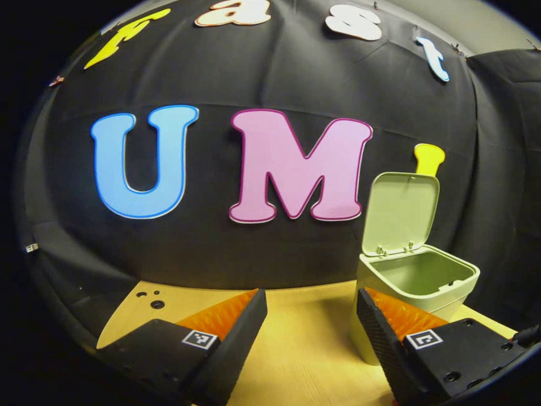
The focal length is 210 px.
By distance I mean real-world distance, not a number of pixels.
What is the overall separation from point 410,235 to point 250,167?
408 mm

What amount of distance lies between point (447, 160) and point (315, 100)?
54.6 centimetres

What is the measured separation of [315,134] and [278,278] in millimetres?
482

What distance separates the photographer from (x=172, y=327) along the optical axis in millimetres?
73

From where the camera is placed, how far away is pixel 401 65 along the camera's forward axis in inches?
15.94

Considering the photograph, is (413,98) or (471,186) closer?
(413,98)

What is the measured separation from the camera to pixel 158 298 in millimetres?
536

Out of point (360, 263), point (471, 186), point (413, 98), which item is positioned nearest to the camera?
point (360, 263)

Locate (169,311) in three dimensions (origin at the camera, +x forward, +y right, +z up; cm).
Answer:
(48.0, -33.1, -37.0)

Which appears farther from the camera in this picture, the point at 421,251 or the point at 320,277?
the point at 320,277

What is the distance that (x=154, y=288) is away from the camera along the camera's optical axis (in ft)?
1.924

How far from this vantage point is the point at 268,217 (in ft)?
1.633

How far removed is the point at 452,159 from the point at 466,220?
14.10 inches

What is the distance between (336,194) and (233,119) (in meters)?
0.331

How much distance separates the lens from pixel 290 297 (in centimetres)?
58.6

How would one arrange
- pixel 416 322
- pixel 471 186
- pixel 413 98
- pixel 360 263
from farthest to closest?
pixel 471 186 > pixel 413 98 > pixel 360 263 > pixel 416 322

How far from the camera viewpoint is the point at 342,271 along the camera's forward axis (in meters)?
0.596

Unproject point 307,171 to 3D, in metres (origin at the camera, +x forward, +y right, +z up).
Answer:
(0.472, 0.088, 0.087)

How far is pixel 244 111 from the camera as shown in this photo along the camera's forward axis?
0.414m

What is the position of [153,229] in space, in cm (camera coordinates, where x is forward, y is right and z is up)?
(47.7, -32.1, -8.0)

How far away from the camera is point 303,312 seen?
0.504 meters

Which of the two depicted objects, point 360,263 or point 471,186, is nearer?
point 360,263

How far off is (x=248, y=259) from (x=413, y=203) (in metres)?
0.453
